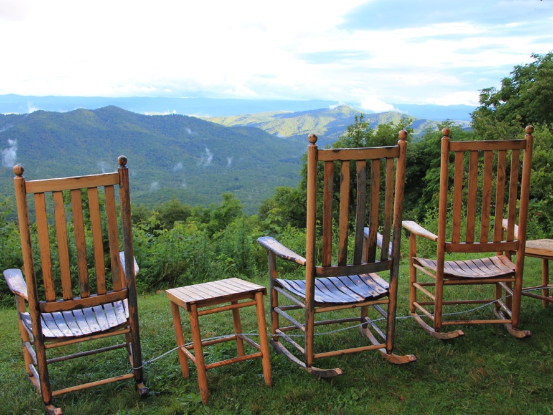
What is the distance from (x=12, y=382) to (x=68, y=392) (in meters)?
0.56

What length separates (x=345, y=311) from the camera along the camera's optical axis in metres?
4.31

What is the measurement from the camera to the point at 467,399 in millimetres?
2700

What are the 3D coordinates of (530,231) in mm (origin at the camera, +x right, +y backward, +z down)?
(3610, -7065, 341)

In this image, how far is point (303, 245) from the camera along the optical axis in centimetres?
742

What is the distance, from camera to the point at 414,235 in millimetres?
3889

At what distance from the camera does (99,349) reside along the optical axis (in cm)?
289

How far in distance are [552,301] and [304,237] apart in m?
4.61

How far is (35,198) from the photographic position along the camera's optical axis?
239cm

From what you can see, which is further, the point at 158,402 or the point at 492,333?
the point at 492,333

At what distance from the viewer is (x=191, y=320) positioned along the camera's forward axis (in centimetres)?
270

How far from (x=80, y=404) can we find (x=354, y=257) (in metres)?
1.73

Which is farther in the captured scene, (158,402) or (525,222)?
(525,222)

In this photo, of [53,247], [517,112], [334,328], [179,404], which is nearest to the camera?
[179,404]

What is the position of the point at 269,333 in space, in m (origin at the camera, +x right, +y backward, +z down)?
(-0.05, -3.69, 0.94)

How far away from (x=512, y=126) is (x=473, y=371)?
2089 centimetres

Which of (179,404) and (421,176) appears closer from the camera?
(179,404)

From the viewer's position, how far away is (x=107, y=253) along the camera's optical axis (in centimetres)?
624

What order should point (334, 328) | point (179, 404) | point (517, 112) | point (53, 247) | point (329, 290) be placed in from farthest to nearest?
point (517, 112) > point (53, 247) > point (334, 328) > point (329, 290) > point (179, 404)

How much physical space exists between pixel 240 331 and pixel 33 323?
1.30 m

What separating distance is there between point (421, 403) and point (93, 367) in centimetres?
204

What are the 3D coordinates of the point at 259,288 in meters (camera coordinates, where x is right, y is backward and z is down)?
(-0.10, -2.87, 0.47)

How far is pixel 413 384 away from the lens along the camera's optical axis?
288 centimetres
